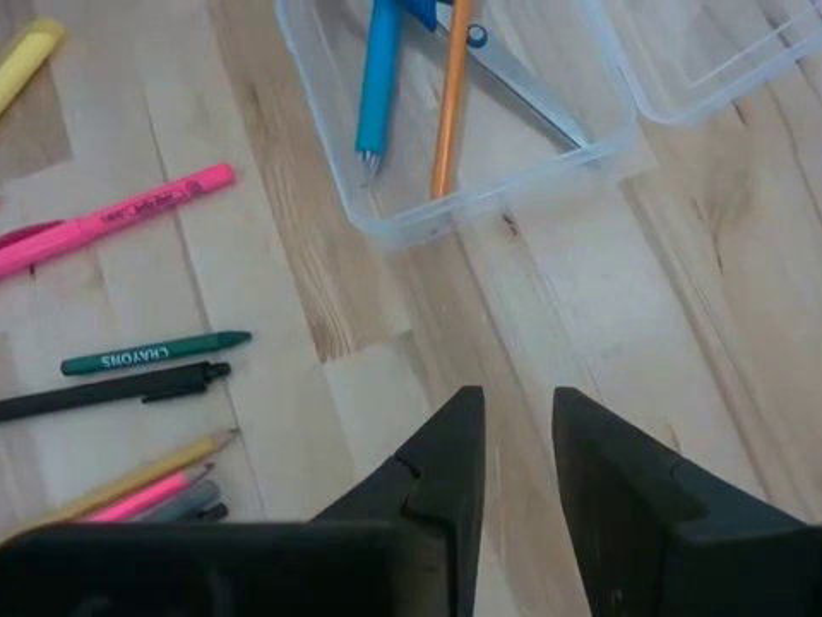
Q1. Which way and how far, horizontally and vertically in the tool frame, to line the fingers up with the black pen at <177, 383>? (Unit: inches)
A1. You'd move 5.5 inches left and 2.4 inches down.

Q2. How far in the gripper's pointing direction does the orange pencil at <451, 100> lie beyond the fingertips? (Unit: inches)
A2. 7.2 inches or so.

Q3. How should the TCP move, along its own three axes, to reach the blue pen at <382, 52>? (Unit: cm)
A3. Shift 5.1 centimetres left, 7.9 centimetres up and 19.2 centimetres forward.

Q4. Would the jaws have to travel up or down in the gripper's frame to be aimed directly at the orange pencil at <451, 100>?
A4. Shift up.

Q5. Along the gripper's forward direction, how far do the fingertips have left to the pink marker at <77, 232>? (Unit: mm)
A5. 164 millimetres in the pointing direction.

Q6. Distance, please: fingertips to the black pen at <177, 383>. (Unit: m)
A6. approx 0.197 metres

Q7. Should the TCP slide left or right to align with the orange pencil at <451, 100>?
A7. Going by the photo, left.

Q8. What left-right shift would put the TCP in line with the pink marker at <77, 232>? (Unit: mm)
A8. That's 196 millimetres left.

